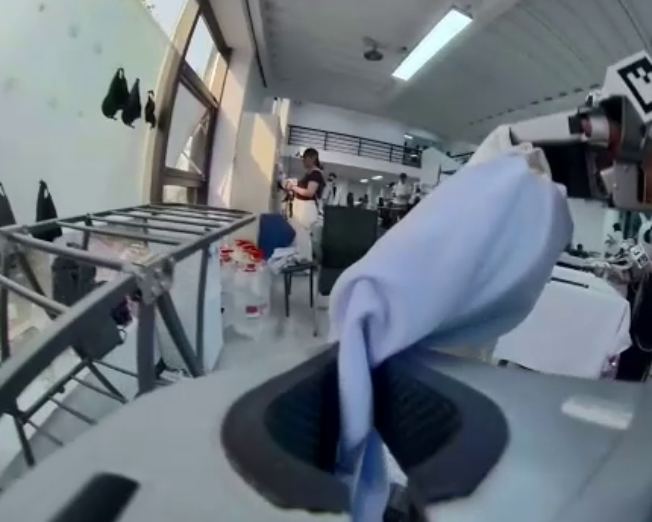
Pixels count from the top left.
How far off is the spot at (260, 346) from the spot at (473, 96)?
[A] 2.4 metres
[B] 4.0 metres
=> B
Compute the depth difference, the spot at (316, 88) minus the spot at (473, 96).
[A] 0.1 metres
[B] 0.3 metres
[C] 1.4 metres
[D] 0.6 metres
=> D
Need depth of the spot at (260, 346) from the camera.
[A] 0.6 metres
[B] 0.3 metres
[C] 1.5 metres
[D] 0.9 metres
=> C
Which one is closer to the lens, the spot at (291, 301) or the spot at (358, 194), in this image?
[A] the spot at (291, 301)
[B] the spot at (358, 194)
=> A
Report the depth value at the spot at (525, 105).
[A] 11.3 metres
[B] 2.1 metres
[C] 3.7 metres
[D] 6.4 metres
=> B
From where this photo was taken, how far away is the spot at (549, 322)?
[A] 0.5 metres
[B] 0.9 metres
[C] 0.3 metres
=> B
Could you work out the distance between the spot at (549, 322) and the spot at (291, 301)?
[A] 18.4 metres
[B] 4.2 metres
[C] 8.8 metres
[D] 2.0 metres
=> D
